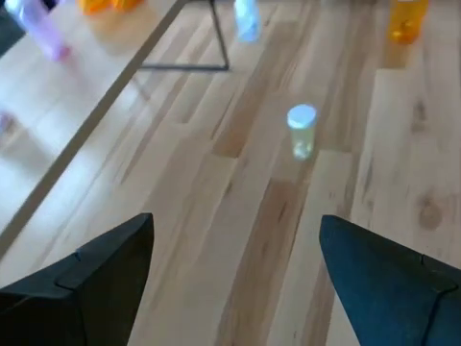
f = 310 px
- With the photo rotated by two full turns, is the orange bottle near x=406, y=15 to the left or right of the white cap near x=303, y=113?
- Right.
- If you subtract the horizontal image position of the white cap near x=303, y=113 from that of the orange bottle near x=406, y=15, measured from the left edge, is the result positive?
- Yes.
- Was the camera aimed too far left to have the pink bottle near x=52, y=44 centred?
- No.
- If I flick the pink bottle near x=52, y=44 sideways toward whichever left-or-right border of the image is closest, does it go right or left?
- Left.
